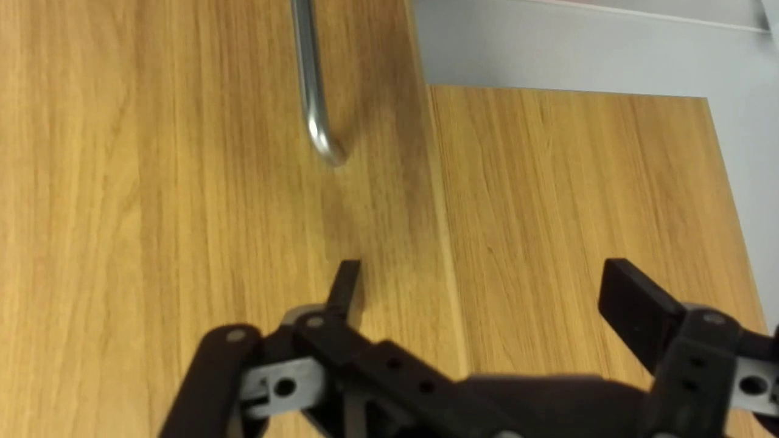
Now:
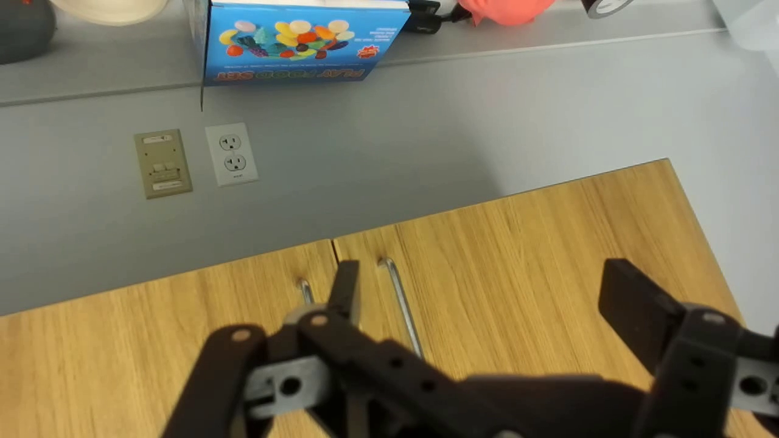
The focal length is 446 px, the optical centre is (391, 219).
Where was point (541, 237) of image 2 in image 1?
[571, 138]
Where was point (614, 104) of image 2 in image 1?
[644, 80]
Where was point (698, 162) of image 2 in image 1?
hidden
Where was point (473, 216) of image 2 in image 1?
[508, 100]
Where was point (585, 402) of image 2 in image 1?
on the gripper
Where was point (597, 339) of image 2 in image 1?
[610, 246]
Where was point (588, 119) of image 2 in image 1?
[616, 88]
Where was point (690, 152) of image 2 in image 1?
hidden
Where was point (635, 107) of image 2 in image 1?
[664, 87]
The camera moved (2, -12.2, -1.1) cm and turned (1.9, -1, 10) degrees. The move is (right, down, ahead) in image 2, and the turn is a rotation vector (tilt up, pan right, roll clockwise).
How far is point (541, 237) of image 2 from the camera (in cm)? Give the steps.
Same point in image 1: (571, 138)
Lens distortion: small
Corrected for the turn = (571, 138) rotated by (-1.9, 1, -10) degrees = (563, 122)
Disparity in y = 122 − 237 = -115 px
Pixels from centre = 122 − 219 = -97 px
Depth = (focal length × move down − pixels from centre × move ahead) ÷ disparity = (446 × (-12.2) − (-97) × (-1.1)) ÷ (-115) = (-5441.2 − 106.7) ÷ (-115) = -5547.9 ÷ (-115) = 48.2 cm
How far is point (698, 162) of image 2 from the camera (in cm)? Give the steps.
Same point in image 1: hidden, so can't triangulate
Depth ≈ 112.6 cm
